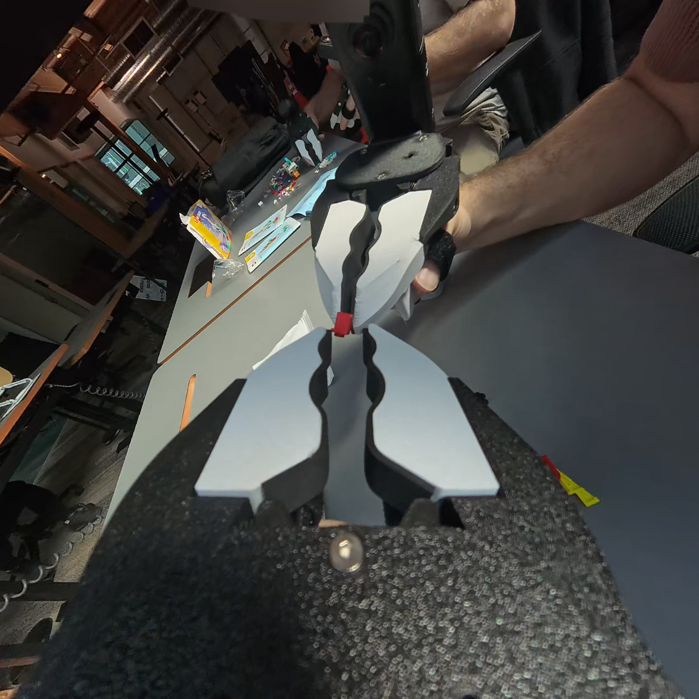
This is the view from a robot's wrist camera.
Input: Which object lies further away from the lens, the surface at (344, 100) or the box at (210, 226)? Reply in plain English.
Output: Ranking the surface at (344, 100) and the box at (210, 226) by depth, the farther comes out as the box at (210, 226).
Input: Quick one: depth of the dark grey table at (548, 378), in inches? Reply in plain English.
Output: The dark grey table at (548, 378) has a depth from the camera of 8.8 inches.
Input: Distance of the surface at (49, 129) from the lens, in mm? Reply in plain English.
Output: The depth of the surface at (49, 129) is 4896 millimetres.
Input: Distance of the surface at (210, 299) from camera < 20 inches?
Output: no
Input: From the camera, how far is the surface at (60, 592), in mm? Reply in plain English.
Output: Along the camera's viewing axis, the surface at (60, 592) is 1389 millimetres out.
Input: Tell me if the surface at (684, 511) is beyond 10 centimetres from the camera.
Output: yes
